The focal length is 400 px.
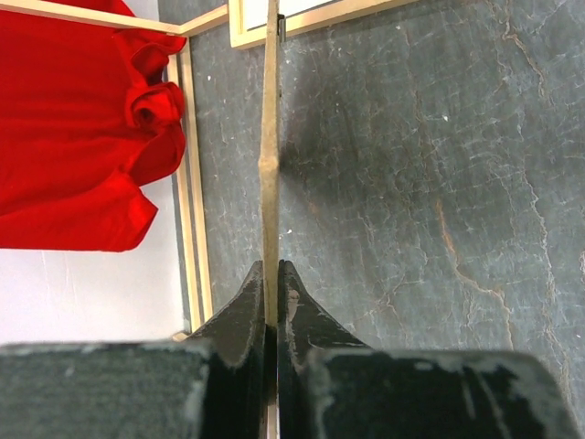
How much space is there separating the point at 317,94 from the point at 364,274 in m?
0.226

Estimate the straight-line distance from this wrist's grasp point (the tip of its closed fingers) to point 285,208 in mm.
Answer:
408

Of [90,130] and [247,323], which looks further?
[90,130]

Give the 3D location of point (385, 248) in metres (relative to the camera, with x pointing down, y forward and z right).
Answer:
(0.033, 0.451, 0.104)

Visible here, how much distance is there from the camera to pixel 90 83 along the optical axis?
58.1cm

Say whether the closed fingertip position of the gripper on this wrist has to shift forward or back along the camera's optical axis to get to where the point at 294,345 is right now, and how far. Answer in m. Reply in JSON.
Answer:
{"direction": "back", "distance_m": 0.074}

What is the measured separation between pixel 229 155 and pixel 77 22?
0.952 ft

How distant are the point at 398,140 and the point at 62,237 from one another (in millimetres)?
382

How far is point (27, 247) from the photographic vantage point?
1.349ft

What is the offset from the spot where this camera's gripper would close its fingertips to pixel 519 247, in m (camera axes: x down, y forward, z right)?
(0.006, 0.205, 0.208)

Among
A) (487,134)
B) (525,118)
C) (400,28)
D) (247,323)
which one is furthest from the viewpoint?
(400,28)

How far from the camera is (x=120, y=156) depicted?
20.97 inches

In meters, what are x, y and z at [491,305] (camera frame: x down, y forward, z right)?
(0.081, 0.380, 0.188)

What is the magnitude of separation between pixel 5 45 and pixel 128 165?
0.230m

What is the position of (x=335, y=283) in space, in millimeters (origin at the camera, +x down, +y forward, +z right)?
(82, 513, 54)

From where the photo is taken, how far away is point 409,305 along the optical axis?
1.447ft

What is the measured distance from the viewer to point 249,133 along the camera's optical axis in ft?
1.918

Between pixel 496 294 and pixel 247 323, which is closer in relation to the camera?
pixel 247 323

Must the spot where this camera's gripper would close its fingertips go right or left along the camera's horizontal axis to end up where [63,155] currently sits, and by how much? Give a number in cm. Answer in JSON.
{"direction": "left", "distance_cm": 28.3}

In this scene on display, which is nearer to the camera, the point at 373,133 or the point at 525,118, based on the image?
the point at 525,118

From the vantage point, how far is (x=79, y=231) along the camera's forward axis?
0.442 m

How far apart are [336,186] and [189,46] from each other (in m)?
0.365

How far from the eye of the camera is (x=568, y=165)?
32.0cm

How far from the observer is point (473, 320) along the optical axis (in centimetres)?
39.4

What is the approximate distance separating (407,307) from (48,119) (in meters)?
0.510

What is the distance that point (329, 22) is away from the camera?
0.449 metres

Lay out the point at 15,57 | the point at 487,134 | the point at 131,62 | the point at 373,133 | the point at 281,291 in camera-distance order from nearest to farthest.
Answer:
the point at 281,291
the point at 487,134
the point at 373,133
the point at 15,57
the point at 131,62
